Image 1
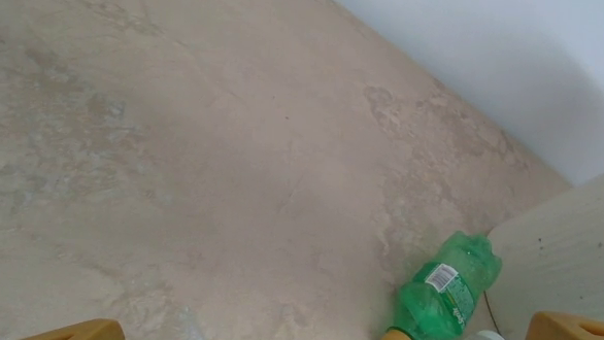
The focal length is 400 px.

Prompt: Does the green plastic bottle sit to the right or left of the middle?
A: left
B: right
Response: B

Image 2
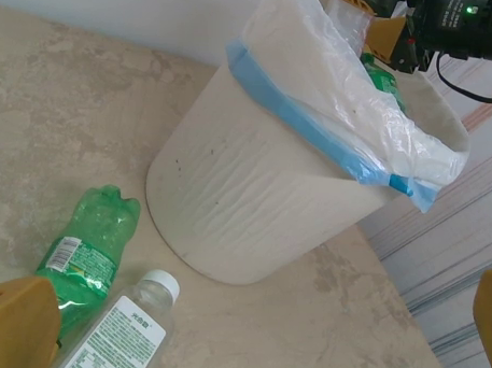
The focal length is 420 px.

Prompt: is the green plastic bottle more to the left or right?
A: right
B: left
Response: B

